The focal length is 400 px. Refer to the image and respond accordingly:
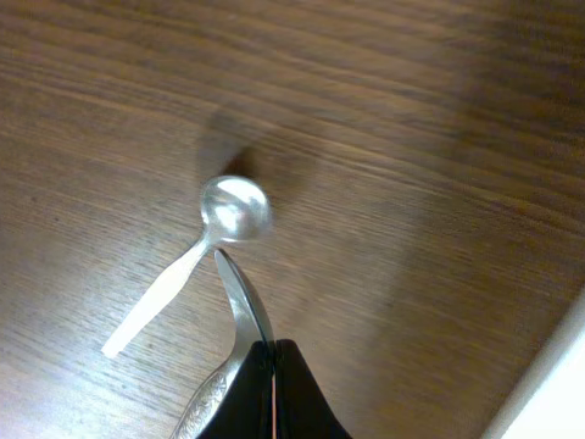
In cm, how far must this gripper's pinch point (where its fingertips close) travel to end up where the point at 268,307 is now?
7.6

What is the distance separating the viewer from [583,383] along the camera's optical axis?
149mm

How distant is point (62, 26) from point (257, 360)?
139 millimetres

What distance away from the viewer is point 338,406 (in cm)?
18.6

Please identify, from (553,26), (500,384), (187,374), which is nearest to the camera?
(553,26)

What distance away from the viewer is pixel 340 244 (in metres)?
0.151

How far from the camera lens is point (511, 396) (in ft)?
0.531

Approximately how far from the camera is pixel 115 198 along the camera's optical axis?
6.50 inches

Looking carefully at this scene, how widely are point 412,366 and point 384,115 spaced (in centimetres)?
10.4

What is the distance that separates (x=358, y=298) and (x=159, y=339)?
0.103 metres

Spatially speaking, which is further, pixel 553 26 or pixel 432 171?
pixel 432 171

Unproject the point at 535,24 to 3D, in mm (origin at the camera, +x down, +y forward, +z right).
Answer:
(-53, 110, 67)

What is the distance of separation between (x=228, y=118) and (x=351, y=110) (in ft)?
0.142

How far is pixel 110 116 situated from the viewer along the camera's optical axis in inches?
5.91

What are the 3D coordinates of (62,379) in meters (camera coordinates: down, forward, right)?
(0.095, 0.226, -0.136)

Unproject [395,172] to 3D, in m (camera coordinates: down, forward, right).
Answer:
(-0.016, 0.135, 0.035)

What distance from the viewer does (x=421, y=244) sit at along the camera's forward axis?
5.65 inches

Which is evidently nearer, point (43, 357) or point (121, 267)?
point (121, 267)

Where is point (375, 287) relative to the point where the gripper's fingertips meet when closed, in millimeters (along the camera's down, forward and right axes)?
(-8, 60, 37)

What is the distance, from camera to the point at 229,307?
17.5 cm

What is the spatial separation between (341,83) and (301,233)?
0.056 metres

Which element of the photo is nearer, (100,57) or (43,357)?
(100,57)

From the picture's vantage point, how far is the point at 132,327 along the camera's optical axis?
0.638ft

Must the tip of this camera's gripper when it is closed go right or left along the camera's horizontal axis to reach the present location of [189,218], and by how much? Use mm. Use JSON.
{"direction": "left", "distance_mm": 38}

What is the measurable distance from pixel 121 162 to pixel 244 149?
0.054 metres

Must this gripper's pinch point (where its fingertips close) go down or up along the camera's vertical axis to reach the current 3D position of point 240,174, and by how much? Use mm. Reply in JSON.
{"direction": "up", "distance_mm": 51}

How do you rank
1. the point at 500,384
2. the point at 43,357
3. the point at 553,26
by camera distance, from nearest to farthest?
the point at 553,26, the point at 500,384, the point at 43,357
